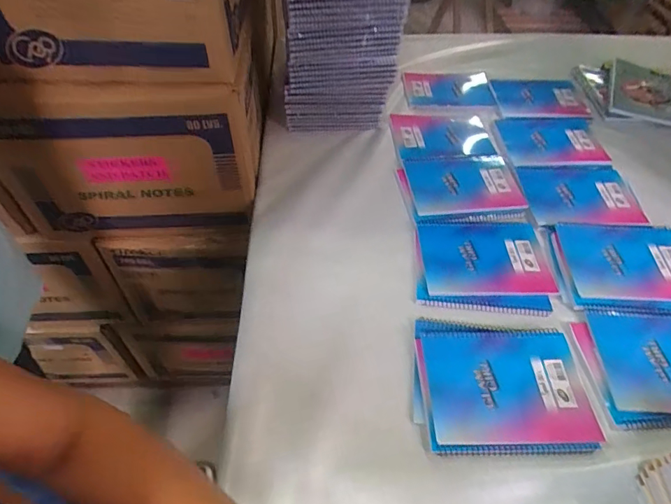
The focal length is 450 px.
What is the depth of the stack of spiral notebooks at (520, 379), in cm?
57.2
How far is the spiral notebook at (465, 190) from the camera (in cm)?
83.3
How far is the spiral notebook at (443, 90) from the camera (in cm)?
105.6
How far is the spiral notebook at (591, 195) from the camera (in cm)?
81.8
